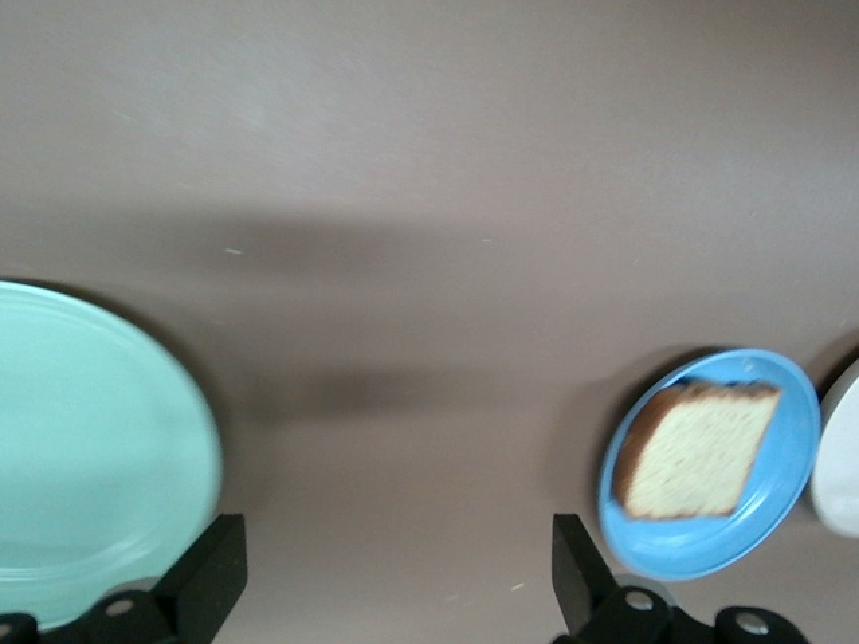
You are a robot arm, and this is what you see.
Euclidean distance, fingertips → the mint-green plate at x=93, y=483 (centimetres)? Round it. Number only.
22
